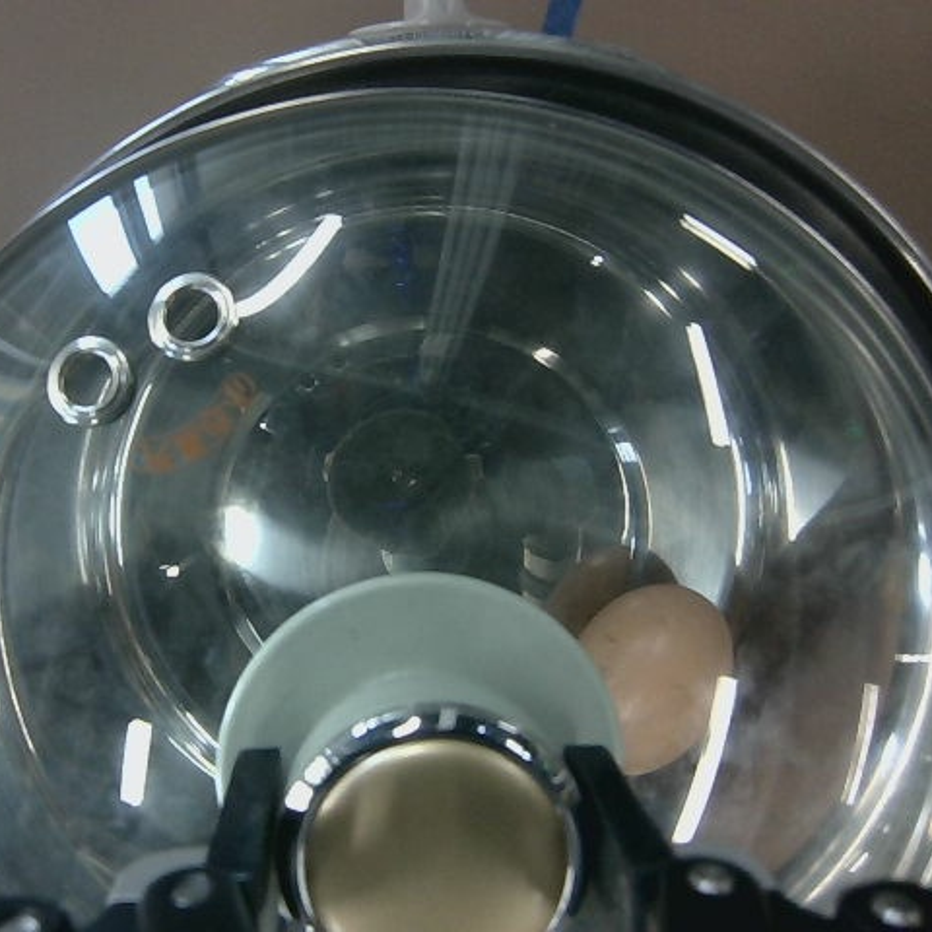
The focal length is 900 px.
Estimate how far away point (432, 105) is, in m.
0.166
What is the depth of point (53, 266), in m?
0.174
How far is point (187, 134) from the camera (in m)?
0.162
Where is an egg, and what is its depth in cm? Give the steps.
Pixel: (659, 641)
Endpoints: (640, 589), (692, 746)
Size in the image = √((692 − 640)² + (746 − 589)²) = 165 px
True size ≈ 4.4 cm
Depth = focal length × true size / size in the image = 900 × 4.4 / 165 = 24.0 cm
